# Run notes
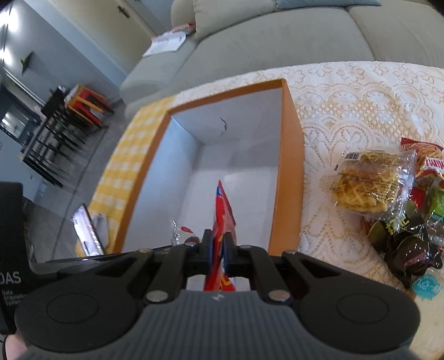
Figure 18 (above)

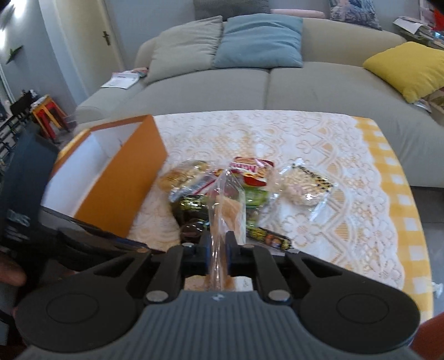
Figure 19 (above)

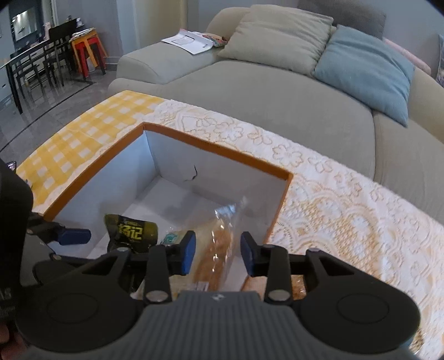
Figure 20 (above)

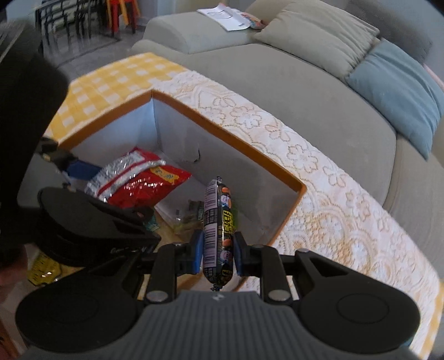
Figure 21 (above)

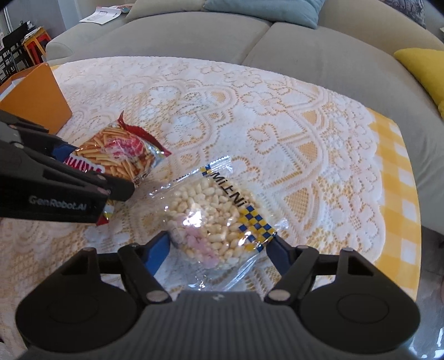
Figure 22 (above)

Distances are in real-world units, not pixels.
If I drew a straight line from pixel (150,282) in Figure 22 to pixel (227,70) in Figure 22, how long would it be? Around 0.350 metres, point to point.
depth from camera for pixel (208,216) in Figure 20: The camera is 0.304 metres from pixel (208,216) in Figure 20.
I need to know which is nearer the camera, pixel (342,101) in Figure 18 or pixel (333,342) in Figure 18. Pixel (333,342) in Figure 18 is closer.
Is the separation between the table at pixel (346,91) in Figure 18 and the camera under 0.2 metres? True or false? false
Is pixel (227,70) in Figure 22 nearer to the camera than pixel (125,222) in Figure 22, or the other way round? Pixel (125,222) in Figure 22 is in front.
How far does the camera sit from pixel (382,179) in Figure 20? 0.399 metres.
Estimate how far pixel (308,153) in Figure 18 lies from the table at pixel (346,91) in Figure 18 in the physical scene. It's about 0.165 metres.
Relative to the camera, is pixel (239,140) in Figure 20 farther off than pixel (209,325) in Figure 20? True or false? true
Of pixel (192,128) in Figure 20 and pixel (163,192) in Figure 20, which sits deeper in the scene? Pixel (192,128) in Figure 20 is deeper.
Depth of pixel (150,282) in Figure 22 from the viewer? Looks like 0.064 metres.
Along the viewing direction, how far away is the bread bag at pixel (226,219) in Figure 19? Its depth is about 0.136 metres.
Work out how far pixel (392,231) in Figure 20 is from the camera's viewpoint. Pixel (392,231) in Figure 20 sits about 0.285 metres away.
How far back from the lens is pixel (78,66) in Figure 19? Approximately 1.783 metres.
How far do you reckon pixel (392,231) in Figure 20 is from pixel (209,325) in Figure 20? They're about 0.411 metres apart.
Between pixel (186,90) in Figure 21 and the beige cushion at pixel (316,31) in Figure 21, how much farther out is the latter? Estimated 0.173 metres.
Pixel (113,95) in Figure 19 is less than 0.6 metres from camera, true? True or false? false
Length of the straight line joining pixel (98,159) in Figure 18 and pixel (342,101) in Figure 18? Roughly 2.096 metres.
